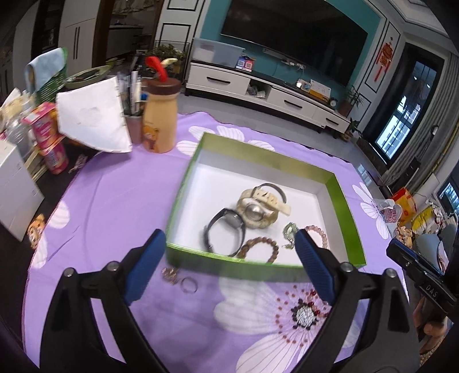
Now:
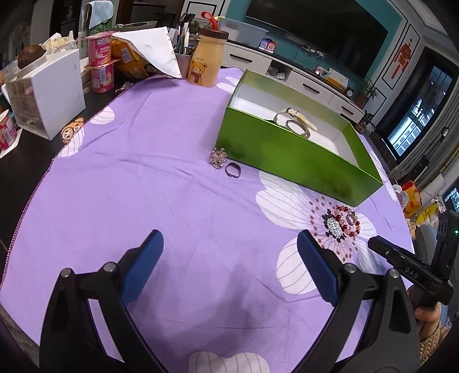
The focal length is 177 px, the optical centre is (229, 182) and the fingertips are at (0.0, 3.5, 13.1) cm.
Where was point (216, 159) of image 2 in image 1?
[169, 278]
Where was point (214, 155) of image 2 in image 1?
[166, 274]
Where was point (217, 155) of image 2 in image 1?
[169, 275]
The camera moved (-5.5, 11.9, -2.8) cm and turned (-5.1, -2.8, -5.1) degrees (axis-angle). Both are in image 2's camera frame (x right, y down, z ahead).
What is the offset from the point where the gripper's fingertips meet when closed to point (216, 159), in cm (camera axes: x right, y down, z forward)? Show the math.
Match in image 1: (169, 278)
Lens distortion: too large to triangulate
Depth by eye ≈ 21.9 cm
Right of the camera = (x - centre x) · depth / focal length = (216 - 229) · 21.9 / 177 = -1.6 cm
Down from the camera = (y - centre y) · depth / focal length = (159 - 182) · 21.9 / 177 = -2.8 cm
Offset = (right, down, depth) - fingertips = (-1.6, -2.8, 21.9) - (0.0, 3.5, 13.1) = (-1.6, -6.3, 8.8) cm
Would closing now pinch that exact spot? no
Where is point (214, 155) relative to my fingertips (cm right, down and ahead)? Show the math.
Match in image 1: (166, 274)
Lens distortion: too large to triangulate
Depth by eye ≈ 21.5 cm
Right of the camera = (x - centre x) · depth / focal length = (214 - 229) · 21.5 / 177 = -1.8 cm
Down from the camera = (y - centre y) · depth / focal length = (155 - 182) · 21.5 / 177 = -3.3 cm
Offset = (right, down, depth) - fingertips = (-1.8, -3.3, 21.5) - (0.0, 3.5, 13.1) = (-1.8, -6.8, 8.4) cm
Would closing now pinch that exact spot? no
